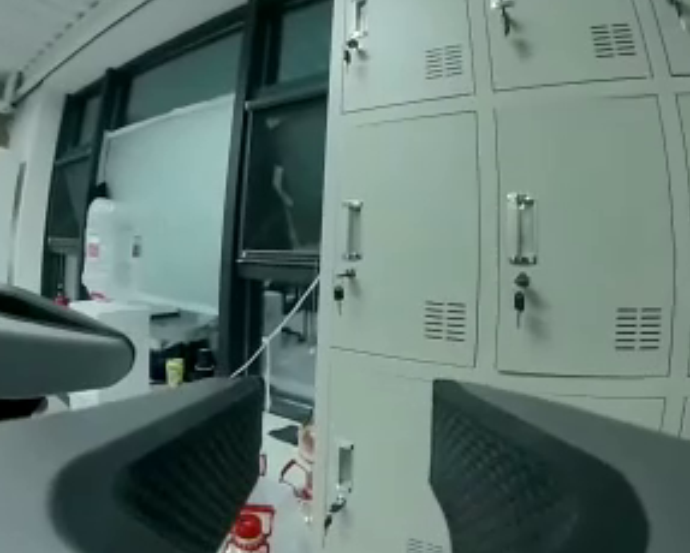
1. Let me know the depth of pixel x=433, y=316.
23.1 inches
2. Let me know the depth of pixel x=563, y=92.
18.3 inches
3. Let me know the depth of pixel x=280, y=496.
36.9 inches
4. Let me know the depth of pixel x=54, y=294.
117.5 inches
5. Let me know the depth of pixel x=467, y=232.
21.8 inches
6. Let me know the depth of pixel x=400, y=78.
23.2 inches
